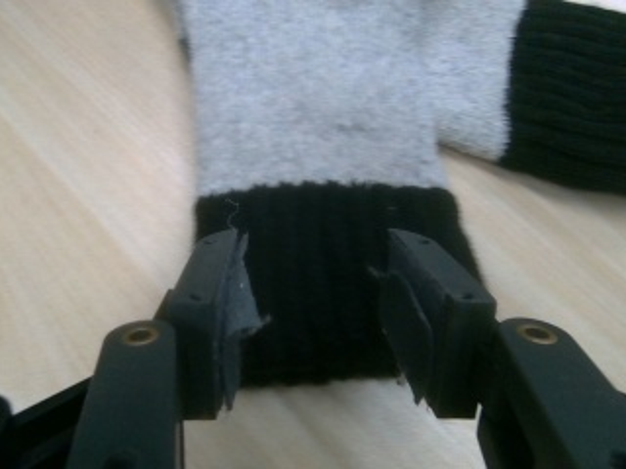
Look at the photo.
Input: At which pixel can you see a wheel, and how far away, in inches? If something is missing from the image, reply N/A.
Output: N/A
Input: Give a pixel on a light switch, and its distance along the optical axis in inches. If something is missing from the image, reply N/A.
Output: N/A
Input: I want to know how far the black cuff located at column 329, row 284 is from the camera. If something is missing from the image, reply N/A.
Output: ~4.7 in.
